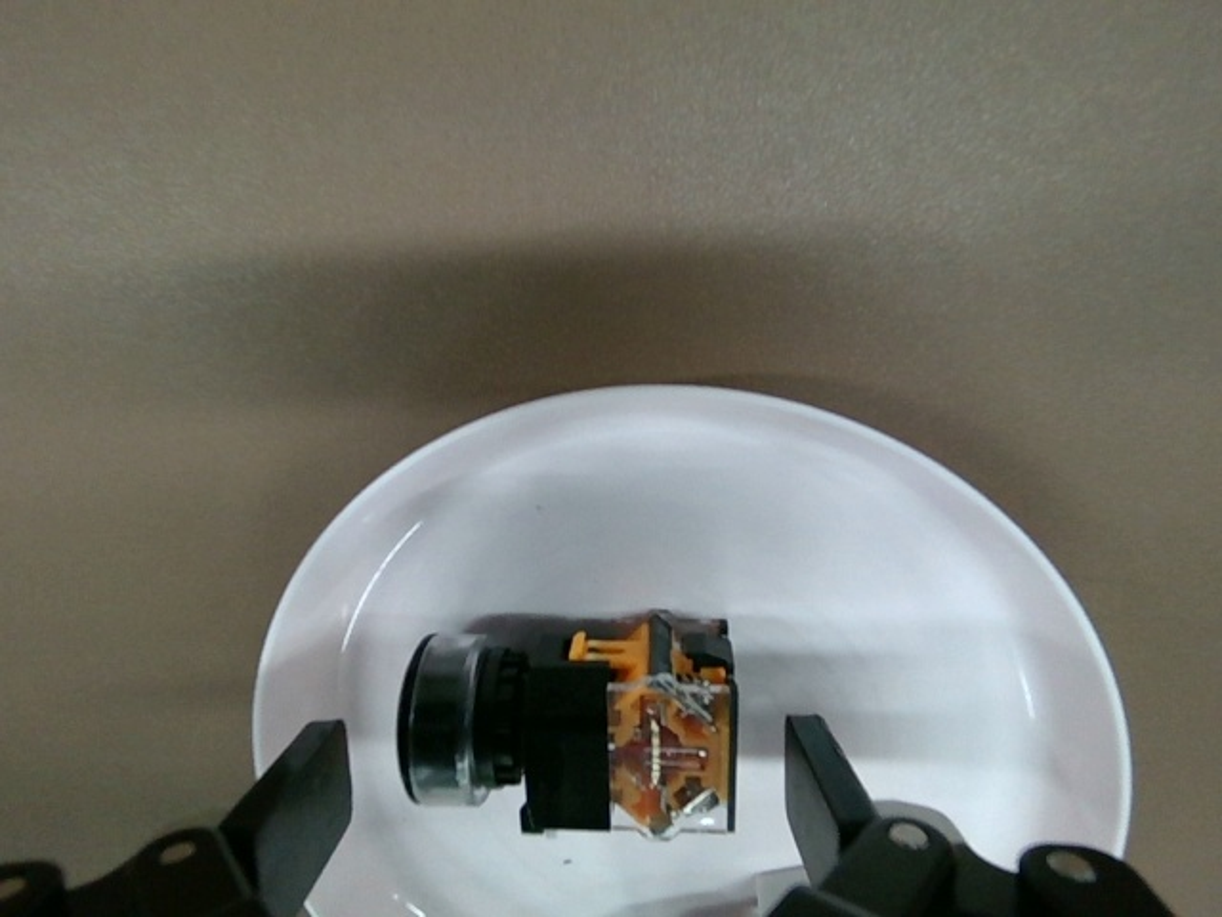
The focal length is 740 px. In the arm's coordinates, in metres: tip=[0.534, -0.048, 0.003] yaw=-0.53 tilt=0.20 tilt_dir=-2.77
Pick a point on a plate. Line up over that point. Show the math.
Plate: pixel (892, 610)
Spot straight below the gripper: (566, 730)
Gap right in the picture ≈ 0.069 m
Gap up in the picture ≈ 0.029 m
Picture right, in the arm's axes = (cos(yaw), sin(yaw)) = (cos(-0.53), sin(-0.53)) = (0.863, -0.506)
Picture up, in the arm's axes = (-sin(yaw), cos(yaw)) = (0.506, 0.863)
Move = gap right × picture right + gap up × picture up = 0.069 × (0.863, -0.506) + 0.029 × (0.506, 0.863) = (0.074, -0.010) m
New position = tip + move = (0.534, -0.048) + (0.074, -0.010) = (0.608, -0.058) m
Length of the move = √(0.074² + (-0.010)²) = 0.075 m
Lined up already (within 0.02 m)? 0.075 ≥ 0.02, so no
